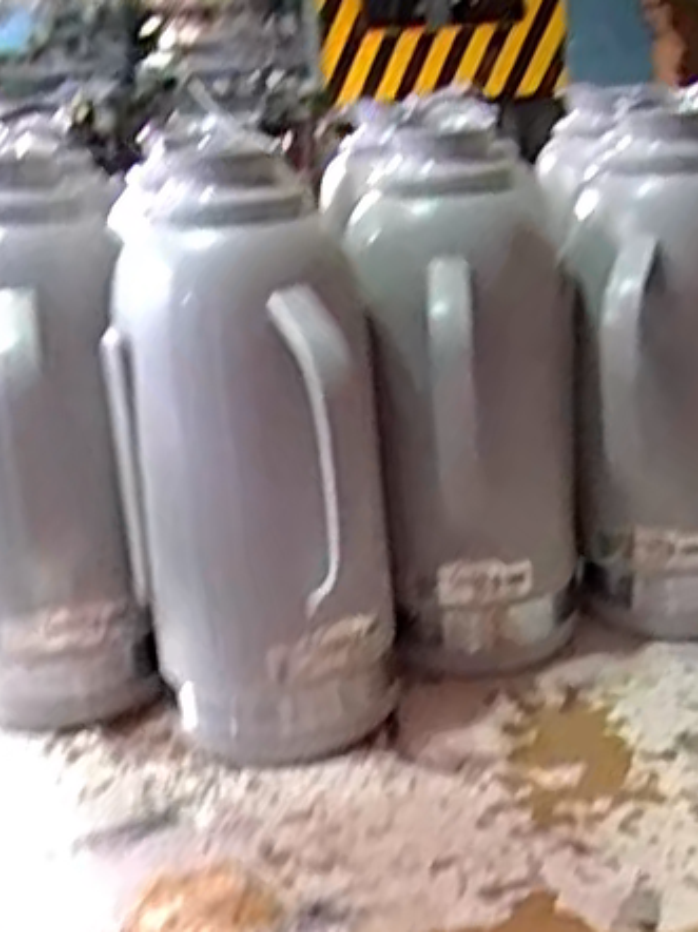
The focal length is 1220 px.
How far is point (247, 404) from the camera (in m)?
0.72
